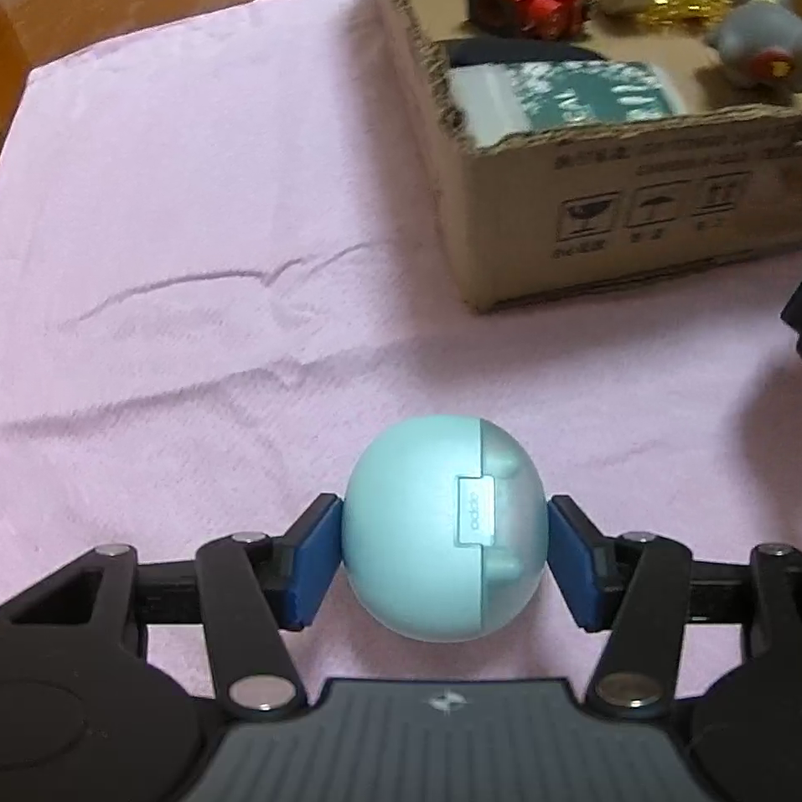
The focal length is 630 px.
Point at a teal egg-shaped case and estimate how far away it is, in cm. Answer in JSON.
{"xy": [446, 540], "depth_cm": 13.5}
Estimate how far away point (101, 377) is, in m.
0.207
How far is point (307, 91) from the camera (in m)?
0.281
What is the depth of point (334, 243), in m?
0.233
